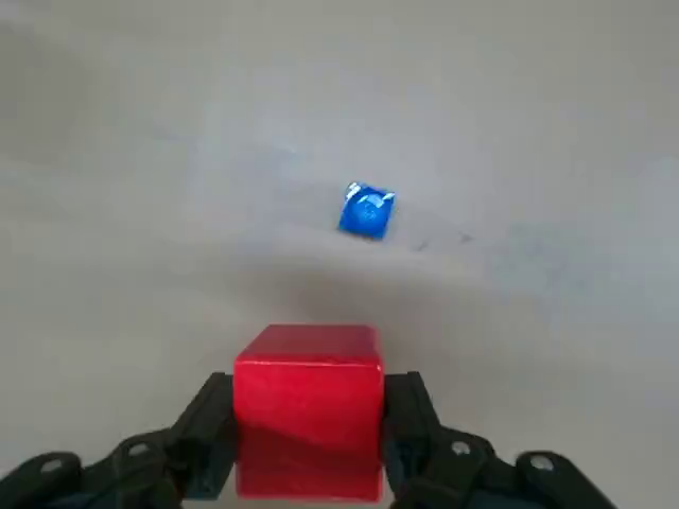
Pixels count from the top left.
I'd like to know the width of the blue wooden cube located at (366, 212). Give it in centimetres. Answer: 3.1 cm
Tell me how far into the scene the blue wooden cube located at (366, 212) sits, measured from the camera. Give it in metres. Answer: 0.268 m
